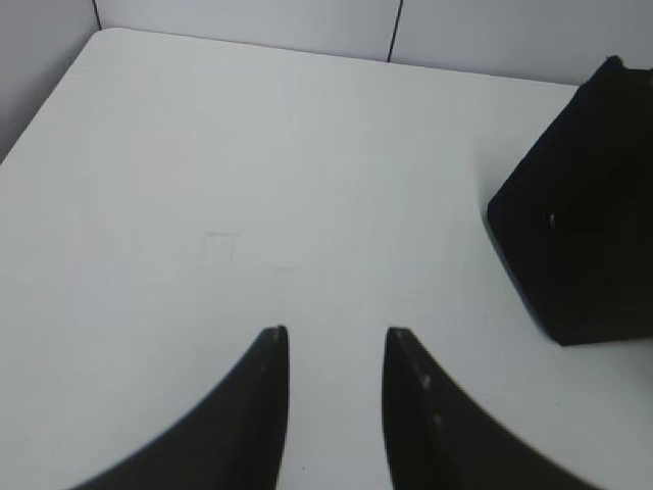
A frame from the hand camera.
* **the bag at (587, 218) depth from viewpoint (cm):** 35.2
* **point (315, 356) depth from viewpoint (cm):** 34.7
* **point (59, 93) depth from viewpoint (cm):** 52.1
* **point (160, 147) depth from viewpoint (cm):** 47.8
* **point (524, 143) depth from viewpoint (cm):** 54.8
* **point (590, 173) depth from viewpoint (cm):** 34.7
